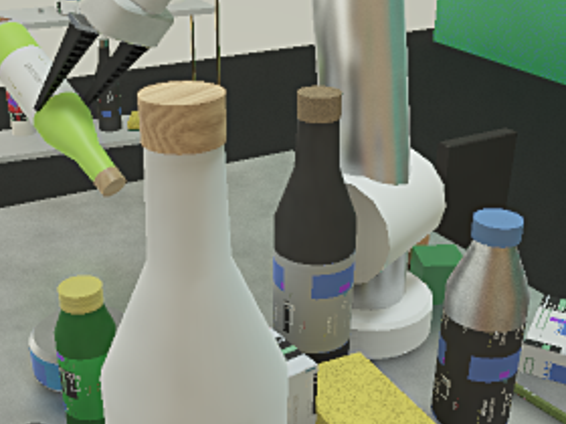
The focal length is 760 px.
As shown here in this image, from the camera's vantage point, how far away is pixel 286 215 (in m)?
0.536

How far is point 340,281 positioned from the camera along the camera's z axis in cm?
55.0

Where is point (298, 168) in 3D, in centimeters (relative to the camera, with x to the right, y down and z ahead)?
(1.0, -3.0, 53.0)

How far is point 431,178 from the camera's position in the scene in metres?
0.634

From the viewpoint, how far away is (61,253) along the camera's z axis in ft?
2.602

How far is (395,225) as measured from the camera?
0.581 metres

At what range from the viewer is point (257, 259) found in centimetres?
78.7

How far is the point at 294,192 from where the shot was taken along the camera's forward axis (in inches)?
20.94

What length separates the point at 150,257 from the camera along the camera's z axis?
0.901 ft

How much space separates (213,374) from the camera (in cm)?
27.3
